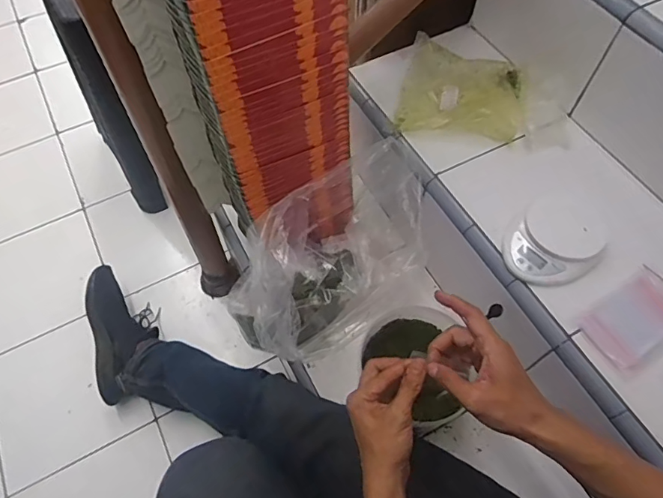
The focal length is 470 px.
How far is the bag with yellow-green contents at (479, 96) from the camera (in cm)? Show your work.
Endpoints: (400, 88), (565, 138)
Actual span: about 28.4 cm
Span in the image = sqrt((565 - 400)^2 + (138 - 88)^2) = 172 px
Depth = focal length * actual span / span in the image = 470 * 28.4 / 172 = 77.6 cm
